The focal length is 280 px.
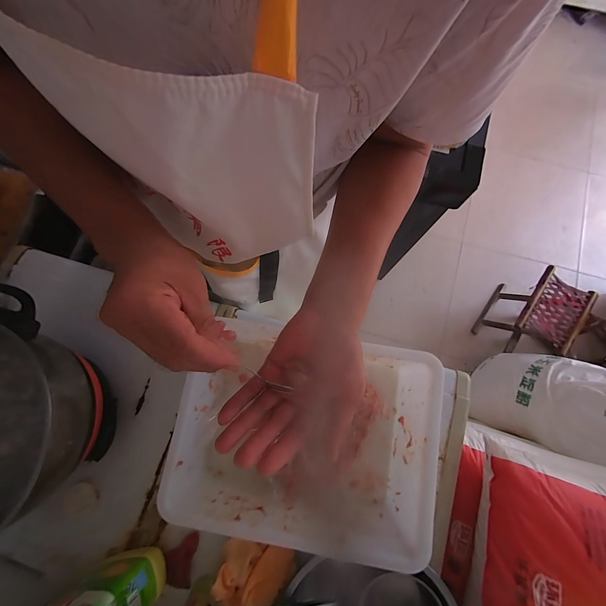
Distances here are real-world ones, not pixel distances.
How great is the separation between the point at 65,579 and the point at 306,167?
77.3 centimetres

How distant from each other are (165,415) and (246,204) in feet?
1.56

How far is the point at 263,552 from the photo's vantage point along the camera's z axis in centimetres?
44.9

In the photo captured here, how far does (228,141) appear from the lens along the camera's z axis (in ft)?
0.58

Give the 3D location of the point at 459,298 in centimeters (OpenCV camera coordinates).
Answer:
(82.9, -2.3, 149.0)

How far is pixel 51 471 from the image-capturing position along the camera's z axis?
383mm

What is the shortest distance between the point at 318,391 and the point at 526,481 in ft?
1.40

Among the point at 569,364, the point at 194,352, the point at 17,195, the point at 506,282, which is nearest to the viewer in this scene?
the point at 194,352

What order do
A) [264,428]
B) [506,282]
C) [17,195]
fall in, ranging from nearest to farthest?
[264,428], [17,195], [506,282]

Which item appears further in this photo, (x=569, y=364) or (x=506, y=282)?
(x=506, y=282)

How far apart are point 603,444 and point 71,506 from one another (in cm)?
134.4

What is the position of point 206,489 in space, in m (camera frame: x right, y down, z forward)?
(-0.157, 0.303, 0.456)

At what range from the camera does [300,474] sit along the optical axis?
0.46 meters

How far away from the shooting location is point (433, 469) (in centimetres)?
38.9

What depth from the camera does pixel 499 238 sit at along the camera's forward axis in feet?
5.27

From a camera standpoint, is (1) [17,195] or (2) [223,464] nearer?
(2) [223,464]

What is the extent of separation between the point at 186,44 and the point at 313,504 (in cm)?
53.2

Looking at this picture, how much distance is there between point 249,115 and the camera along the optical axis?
0.17m

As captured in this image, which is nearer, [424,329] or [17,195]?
[17,195]

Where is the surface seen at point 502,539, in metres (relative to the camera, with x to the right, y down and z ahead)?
(0.311, 0.369, 0.439)

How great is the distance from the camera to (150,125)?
6.09 inches

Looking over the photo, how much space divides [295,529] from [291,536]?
0.01 meters

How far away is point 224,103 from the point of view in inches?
6.16
